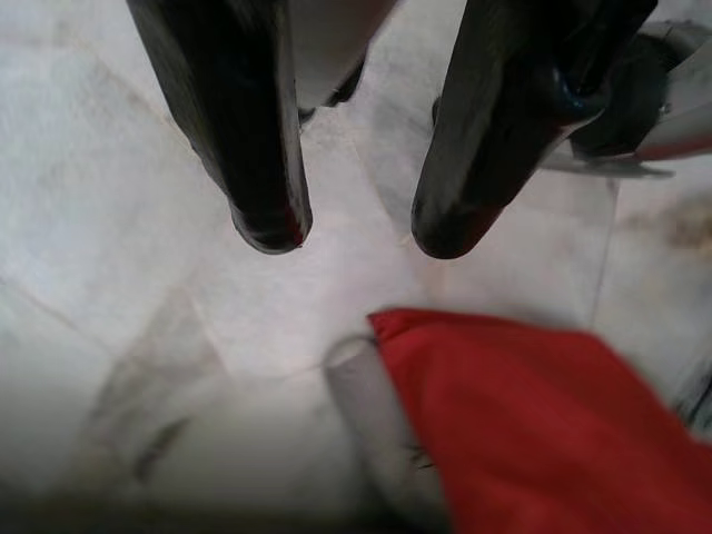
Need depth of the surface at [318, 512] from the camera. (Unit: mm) It's roughly 685 millimeters from the lens.
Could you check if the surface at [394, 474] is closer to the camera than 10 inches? No.
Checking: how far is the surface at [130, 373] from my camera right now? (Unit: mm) Estimated at 569 millimeters.
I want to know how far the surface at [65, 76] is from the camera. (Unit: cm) About 53.0 centimeters.
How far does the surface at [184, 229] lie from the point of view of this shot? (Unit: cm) Somewhere near 57.1 centimeters.
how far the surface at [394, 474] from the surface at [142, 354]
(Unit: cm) Roughly 36.0 centimeters in a straight line.
